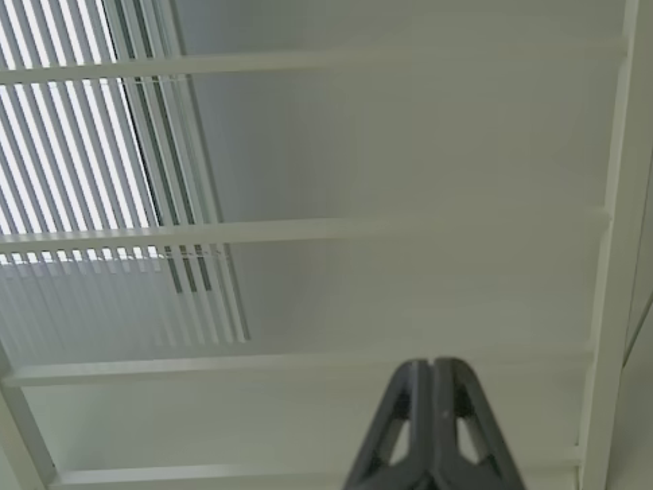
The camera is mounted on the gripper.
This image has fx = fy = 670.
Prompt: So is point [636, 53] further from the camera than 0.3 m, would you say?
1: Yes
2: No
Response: 1

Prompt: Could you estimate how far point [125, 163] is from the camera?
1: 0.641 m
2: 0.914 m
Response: 2

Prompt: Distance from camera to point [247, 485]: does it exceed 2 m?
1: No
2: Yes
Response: 1

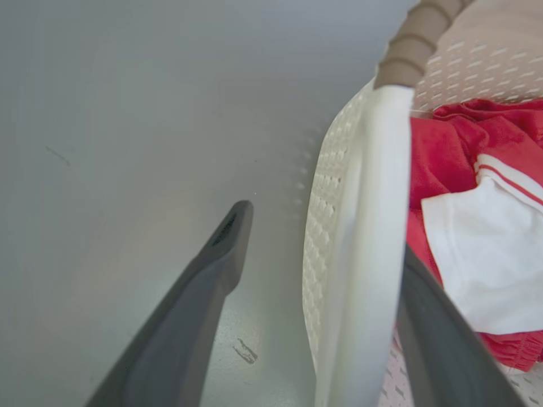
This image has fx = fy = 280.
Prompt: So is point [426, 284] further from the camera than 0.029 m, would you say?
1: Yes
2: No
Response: 1

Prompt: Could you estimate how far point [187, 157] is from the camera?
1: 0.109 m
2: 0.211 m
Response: 2

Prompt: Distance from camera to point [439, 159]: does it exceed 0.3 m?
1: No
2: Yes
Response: 1

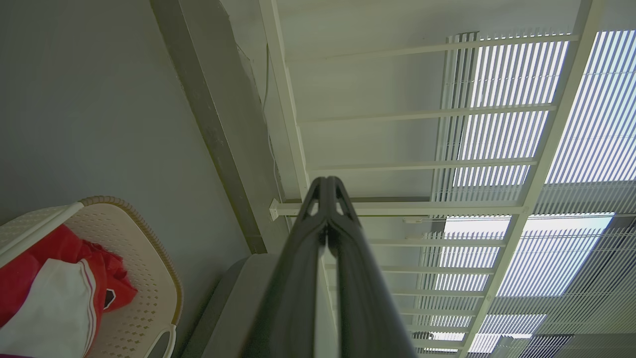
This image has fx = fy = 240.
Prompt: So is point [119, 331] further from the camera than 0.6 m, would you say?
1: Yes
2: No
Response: 2

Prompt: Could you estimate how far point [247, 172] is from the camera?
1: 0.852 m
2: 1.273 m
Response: 1

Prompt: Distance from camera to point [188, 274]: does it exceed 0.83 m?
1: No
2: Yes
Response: 1

